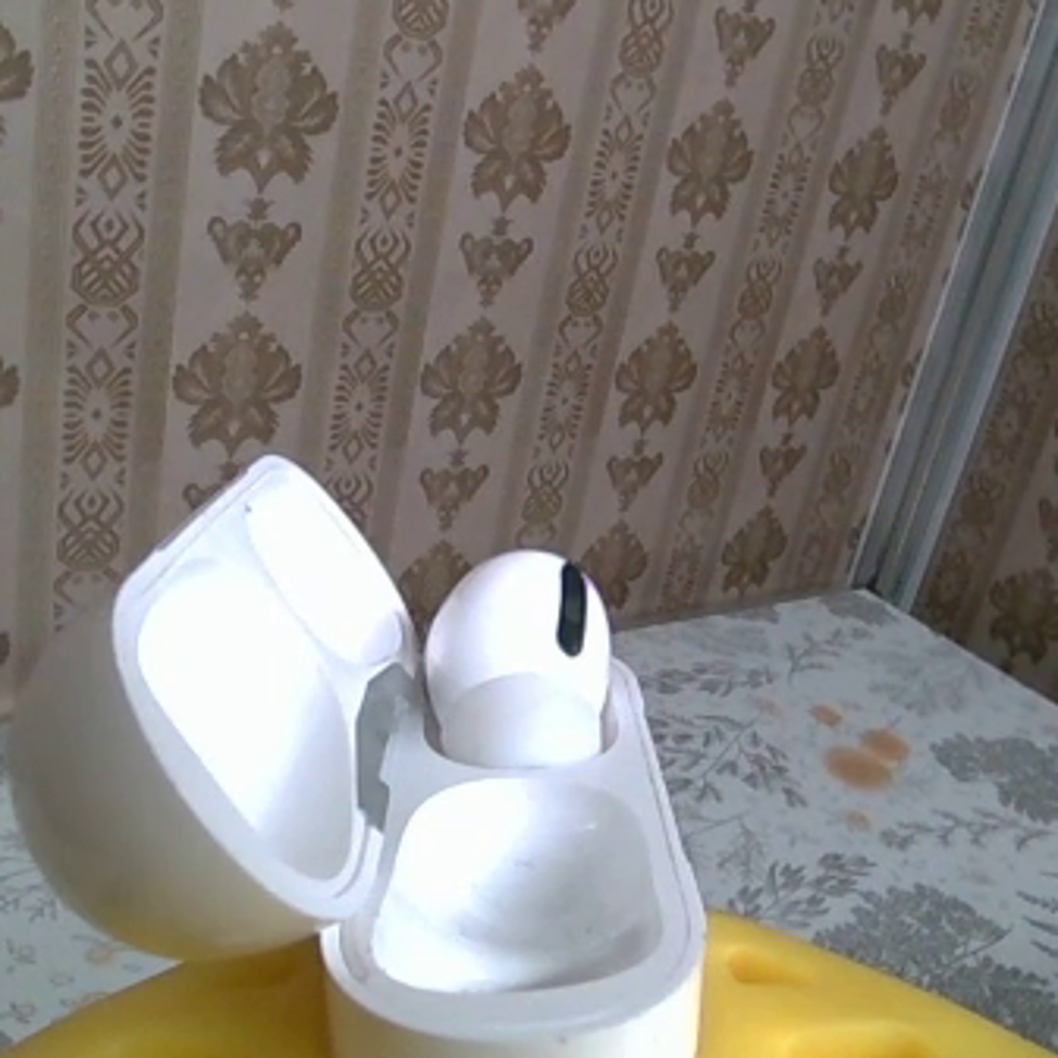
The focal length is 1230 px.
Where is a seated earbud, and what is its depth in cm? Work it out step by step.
Position in the image: (516, 660)
Endpoints: (425, 659), (607, 659)
Size in pixels = 607 - 425 = 182 px
Real size ≈ 1.3 cm
Depth = focal length * real size / size in pixels = 1230 * 1.3 / 182 = 8.8 cm
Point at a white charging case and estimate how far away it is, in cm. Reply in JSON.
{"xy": [230, 777], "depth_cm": 6.6}
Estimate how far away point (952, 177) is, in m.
0.852
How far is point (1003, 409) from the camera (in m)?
0.907
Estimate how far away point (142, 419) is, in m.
0.593
